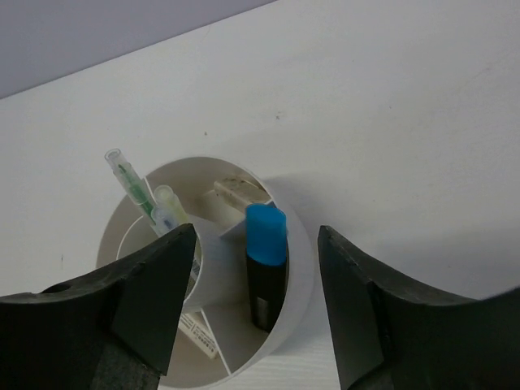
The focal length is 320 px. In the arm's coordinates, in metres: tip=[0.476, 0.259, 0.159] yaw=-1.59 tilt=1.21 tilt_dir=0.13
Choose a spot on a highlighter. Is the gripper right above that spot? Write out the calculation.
Highlighter: at (266, 223)
Where the gripper would land: (284, 245)
Error right in the picture ≈ -0.008 m
Error up in the picture ≈ 0.013 m
Picture right, in the arm's axes = (cos(yaw), sin(yaw)) = (cos(-1.59), sin(-1.59)) = (-0.019, -1.000)
Picture up, in the arm's axes = (-sin(yaw), cos(yaw)) = (1.000, -0.019)
Move = error right × picture right + error up × picture up = -0.008 × (-0.019, -1.000) + 0.013 × (1.000, -0.019) = (0.013, 0.008) m
Goal = tip + move = (0.476, 0.259) + (0.013, 0.008) = (0.489, 0.267) m
Length of the move = √(0.013² + 0.008²) = 0.015 m
Lined up (within 0.02 m)? 0.015 < 0.02, so yes
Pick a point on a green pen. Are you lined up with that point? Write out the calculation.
Green pen: at (134, 186)
Where the gripper would land: (284, 245)
Error right in the picture ≈ -0.064 m
Error up in the picture ≈ 0.027 m
Picture right, in the arm's axes = (cos(yaw), sin(yaw)) = (cos(-1.59), sin(-1.59)) = (-0.019, -1.000)
Picture up, in the arm's axes = (-sin(yaw), cos(yaw)) = (1.000, -0.019)
Move = error right × picture right + error up × picture up = -0.064 × (-0.019, -1.000) + 0.027 × (1.000, -0.019) = (0.028, 0.063) m
Goal = tip + move = (0.476, 0.259) + (0.028, 0.063) = (0.504, 0.322) m
Length of the move = √(0.028² + 0.063²) = 0.069 m
Lined up (within 0.02 m)? 0.069 ≥ 0.02, so no
